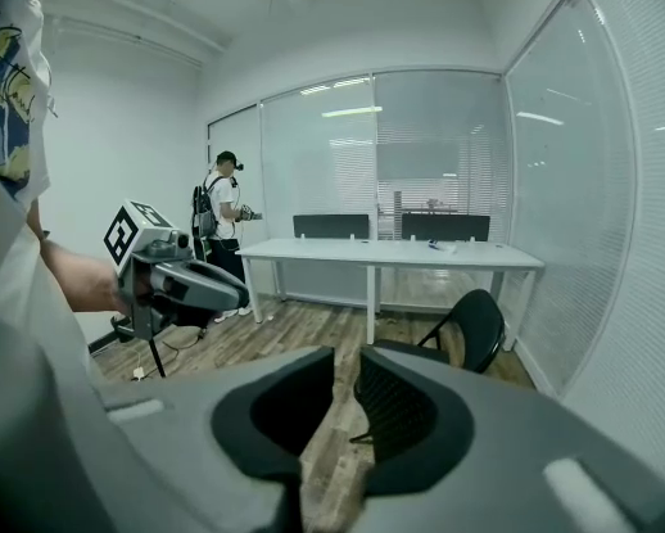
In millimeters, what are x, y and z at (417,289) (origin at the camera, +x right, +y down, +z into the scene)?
(860, 242, 1844)

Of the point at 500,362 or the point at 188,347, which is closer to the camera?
the point at 500,362

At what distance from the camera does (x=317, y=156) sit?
1.721 m

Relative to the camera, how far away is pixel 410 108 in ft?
4.288

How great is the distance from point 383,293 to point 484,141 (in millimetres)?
1736

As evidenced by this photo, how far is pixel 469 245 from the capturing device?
135.8 cm

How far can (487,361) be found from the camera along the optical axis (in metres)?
0.402

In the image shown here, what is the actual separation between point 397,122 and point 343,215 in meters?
0.987

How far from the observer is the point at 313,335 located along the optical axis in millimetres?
1676

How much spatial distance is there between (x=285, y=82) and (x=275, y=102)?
24.1 centimetres

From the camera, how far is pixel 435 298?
71.29 inches

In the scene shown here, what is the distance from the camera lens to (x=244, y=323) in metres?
1.888

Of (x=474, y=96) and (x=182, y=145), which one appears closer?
(x=474, y=96)

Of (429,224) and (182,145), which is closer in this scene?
(429,224)

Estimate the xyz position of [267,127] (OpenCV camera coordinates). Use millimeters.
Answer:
(-736, -1511, 1787)

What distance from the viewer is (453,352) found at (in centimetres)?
126.4

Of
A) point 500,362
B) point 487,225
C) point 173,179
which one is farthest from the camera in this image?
point 173,179

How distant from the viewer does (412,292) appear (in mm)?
1869

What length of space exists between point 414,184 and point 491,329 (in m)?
1.417

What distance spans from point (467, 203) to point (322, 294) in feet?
5.691

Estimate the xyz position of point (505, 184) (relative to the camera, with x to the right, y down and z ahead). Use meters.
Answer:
(1.495, -0.700, 1.227)

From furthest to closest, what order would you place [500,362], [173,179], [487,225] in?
[173,179] > [487,225] > [500,362]

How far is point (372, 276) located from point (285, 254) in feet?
2.223
